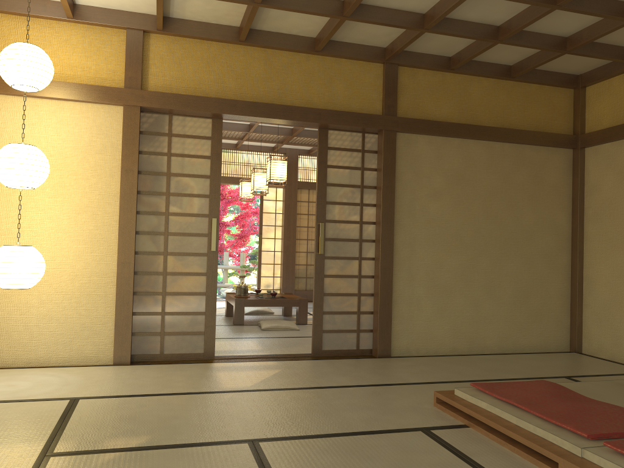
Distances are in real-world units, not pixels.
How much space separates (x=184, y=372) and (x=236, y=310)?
109 inches

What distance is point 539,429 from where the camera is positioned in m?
2.77

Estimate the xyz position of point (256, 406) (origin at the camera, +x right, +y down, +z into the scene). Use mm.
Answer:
(-357, 1114, 3498)

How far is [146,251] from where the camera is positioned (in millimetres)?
4842

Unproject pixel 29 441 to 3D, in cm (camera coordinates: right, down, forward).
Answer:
(-144, 106, 276)

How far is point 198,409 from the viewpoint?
133 inches

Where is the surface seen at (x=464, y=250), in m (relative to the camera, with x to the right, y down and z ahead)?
(1.57, 0.17, 5.59)

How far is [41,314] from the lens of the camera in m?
4.49

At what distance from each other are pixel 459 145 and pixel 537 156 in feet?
3.14

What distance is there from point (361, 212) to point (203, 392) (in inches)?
96.1

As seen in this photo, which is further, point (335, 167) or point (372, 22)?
point (335, 167)

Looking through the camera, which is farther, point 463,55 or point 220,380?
point 463,55

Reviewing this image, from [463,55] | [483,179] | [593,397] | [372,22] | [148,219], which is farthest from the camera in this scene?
[483,179]

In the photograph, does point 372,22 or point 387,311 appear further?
point 387,311

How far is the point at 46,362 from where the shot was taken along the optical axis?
4.49 meters

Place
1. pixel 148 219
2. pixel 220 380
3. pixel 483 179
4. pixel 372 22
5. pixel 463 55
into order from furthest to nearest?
pixel 483 179, pixel 463 55, pixel 148 219, pixel 372 22, pixel 220 380

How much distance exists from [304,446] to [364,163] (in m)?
3.24

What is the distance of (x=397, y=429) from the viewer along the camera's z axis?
10.2 feet

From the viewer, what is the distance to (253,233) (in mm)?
13655

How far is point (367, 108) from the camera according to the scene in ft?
17.5

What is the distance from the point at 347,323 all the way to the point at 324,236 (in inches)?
35.2

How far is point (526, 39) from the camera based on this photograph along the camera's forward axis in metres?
4.81

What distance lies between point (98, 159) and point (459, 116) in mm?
3549
